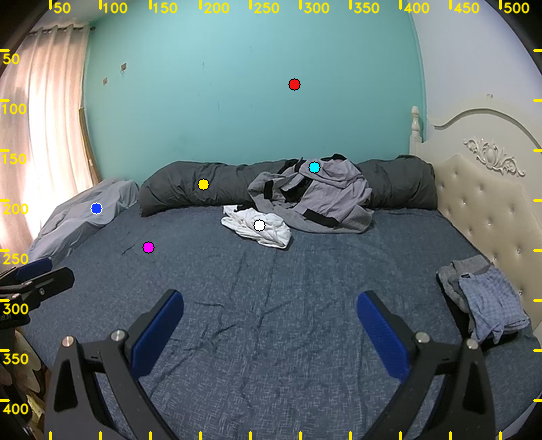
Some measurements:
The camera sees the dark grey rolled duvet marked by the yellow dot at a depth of 1.099m.
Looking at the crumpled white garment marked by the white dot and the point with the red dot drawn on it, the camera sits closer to the crumpled white garment marked by the white dot.
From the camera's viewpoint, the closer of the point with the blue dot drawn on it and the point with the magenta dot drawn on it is the point with the magenta dot drawn on it.
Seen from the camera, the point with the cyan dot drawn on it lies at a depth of 0.959m.
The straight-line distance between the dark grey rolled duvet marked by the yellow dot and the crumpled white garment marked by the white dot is 0.508m.
